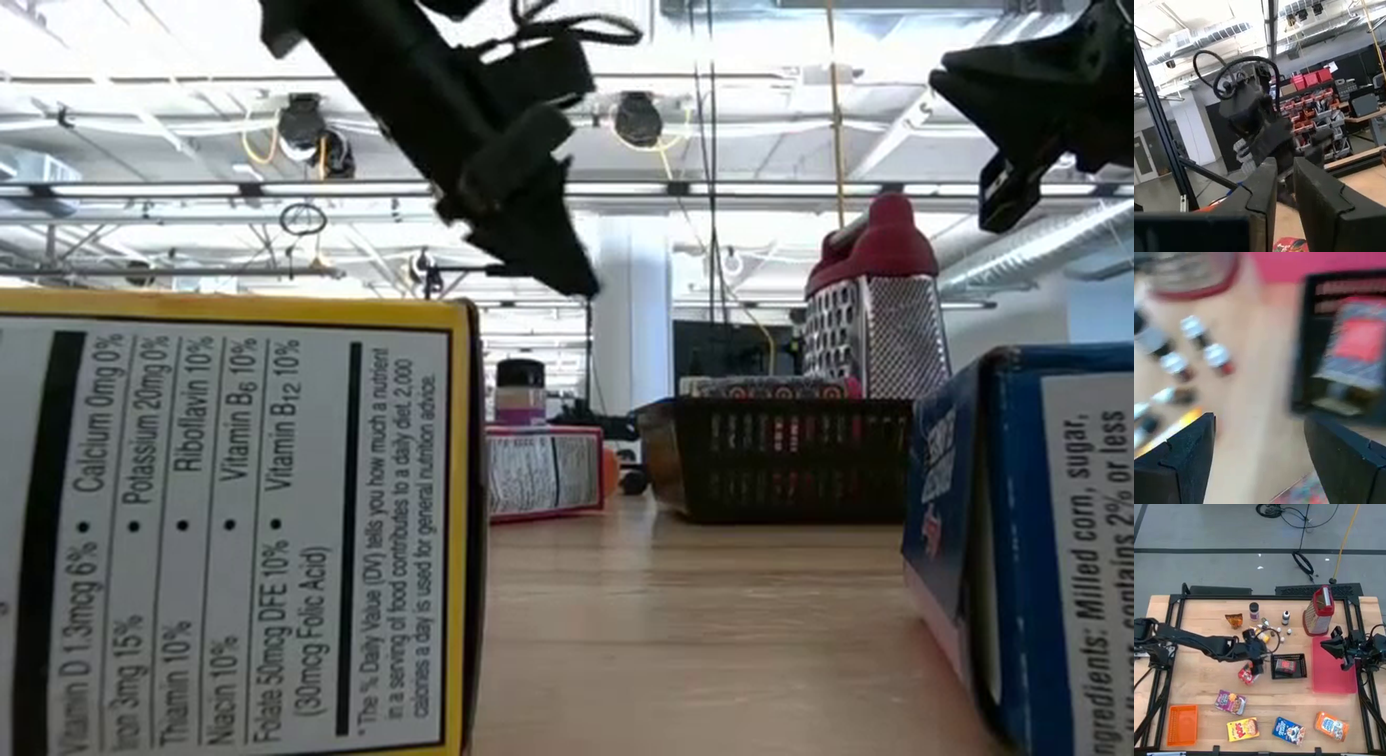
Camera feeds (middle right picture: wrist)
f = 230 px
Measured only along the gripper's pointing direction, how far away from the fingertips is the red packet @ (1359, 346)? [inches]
2.7 in

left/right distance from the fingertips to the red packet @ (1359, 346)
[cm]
Right: 8.0 cm

